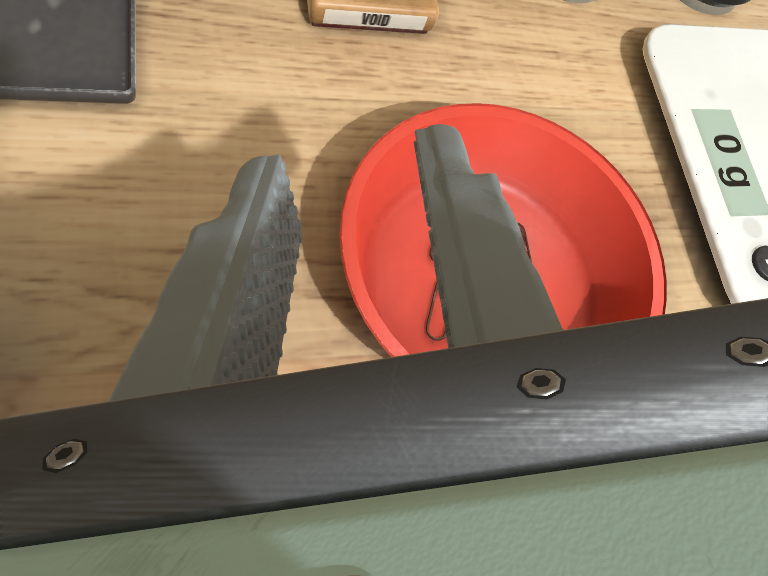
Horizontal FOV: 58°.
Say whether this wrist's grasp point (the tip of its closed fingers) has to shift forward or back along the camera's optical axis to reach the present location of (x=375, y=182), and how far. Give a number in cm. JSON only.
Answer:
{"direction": "forward", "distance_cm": 8.9}

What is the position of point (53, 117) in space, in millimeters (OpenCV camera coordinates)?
(-134, -69, 279)

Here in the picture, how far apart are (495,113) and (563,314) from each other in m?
0.091

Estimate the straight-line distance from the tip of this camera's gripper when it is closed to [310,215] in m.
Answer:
0.109

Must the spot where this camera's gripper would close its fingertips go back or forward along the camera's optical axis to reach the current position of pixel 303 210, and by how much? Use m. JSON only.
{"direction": "forward", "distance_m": 0.107}

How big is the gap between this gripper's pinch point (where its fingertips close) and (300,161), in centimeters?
12.2

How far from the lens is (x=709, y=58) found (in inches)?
14.17

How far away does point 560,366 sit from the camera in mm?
71

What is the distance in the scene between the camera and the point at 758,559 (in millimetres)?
49

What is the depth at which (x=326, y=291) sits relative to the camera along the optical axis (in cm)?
27.9

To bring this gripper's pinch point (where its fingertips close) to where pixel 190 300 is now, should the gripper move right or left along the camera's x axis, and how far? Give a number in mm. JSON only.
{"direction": "left", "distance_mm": 26}

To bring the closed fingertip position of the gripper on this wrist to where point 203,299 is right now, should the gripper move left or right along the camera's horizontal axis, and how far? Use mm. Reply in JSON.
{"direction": "left", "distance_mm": 24}

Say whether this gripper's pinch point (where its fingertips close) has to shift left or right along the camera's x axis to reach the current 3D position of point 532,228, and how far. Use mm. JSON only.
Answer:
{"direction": "right", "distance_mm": 75}

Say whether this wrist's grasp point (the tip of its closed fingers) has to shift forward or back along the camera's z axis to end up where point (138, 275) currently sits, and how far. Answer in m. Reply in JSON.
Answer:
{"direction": "forward", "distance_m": 0.080}

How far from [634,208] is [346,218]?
124 mm

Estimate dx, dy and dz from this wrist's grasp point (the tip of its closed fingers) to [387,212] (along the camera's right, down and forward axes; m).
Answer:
(0.009, -0.004, 0.111)

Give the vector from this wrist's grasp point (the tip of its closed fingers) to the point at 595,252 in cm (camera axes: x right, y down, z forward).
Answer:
(10.1, 1.2, 12.0)

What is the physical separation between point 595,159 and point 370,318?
0.414 ft

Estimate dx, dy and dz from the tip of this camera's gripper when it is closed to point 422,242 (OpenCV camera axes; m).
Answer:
(0.024, 0.008, 0.111)

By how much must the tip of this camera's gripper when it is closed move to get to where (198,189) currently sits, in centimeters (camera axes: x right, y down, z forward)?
(-6.9, -1.3, 9.9)
